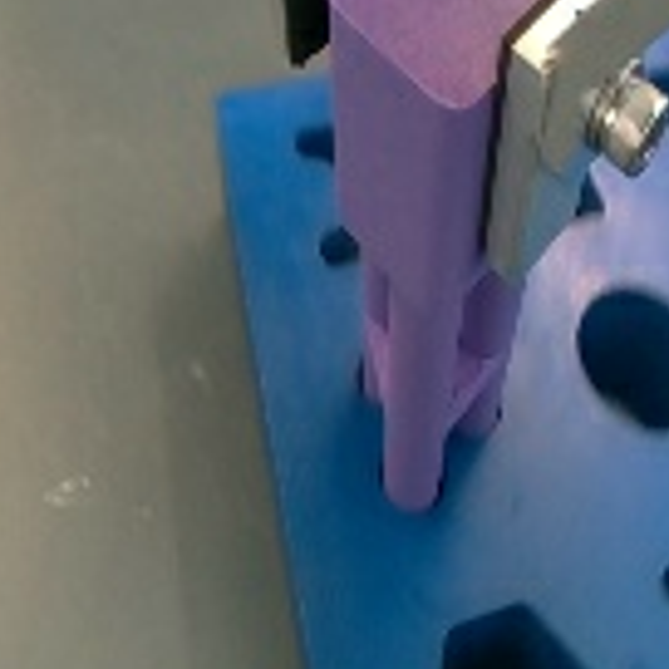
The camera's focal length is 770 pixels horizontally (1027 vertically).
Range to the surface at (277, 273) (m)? roughly 0.251 metres
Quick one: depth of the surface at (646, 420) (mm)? roughly 283 millimetres
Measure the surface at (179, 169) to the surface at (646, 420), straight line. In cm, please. roughly 20.9 centimetres
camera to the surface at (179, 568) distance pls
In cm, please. roughly 26.0 centimetres
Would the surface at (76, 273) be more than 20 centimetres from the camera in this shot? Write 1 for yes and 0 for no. 1
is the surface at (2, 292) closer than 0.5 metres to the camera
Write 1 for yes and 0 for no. 1
